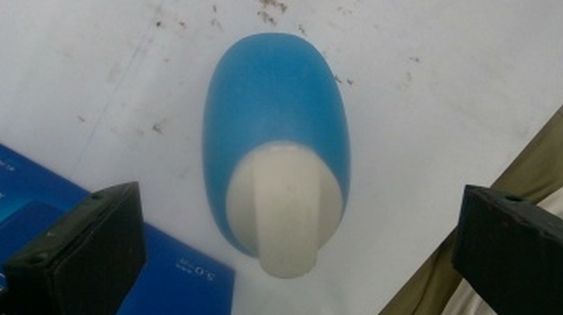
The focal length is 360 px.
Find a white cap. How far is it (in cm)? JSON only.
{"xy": [283, 195], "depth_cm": 9.2}
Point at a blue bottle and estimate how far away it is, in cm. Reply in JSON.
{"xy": [276, 145], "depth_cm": 10.2}
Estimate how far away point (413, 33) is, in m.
0.268
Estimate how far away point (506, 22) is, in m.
0.268
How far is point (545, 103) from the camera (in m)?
0.286
